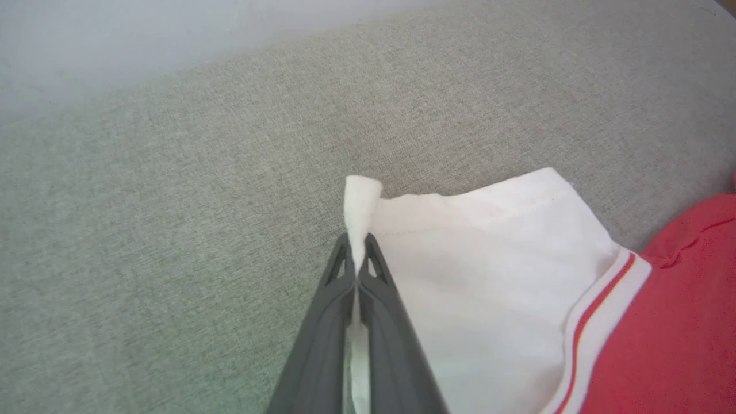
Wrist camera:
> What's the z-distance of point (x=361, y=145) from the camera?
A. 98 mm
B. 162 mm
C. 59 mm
B
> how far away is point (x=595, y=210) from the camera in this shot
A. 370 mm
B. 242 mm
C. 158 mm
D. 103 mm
C
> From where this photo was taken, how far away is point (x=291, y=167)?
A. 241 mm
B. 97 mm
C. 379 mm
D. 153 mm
D
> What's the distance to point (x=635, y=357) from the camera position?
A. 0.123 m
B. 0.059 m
A
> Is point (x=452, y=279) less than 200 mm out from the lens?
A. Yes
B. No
A
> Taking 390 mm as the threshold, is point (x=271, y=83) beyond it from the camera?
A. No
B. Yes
A
